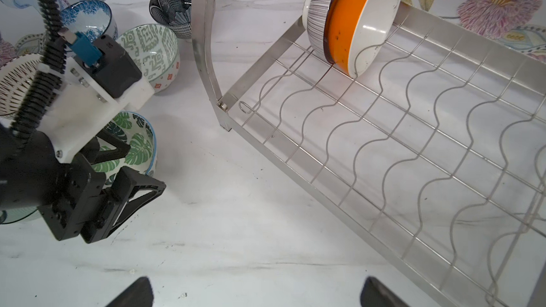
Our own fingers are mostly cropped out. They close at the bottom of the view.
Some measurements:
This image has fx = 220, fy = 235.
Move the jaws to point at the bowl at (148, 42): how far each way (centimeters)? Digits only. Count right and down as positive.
[-17.8, -10.0]
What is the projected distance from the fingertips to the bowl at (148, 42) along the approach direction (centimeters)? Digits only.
36.2
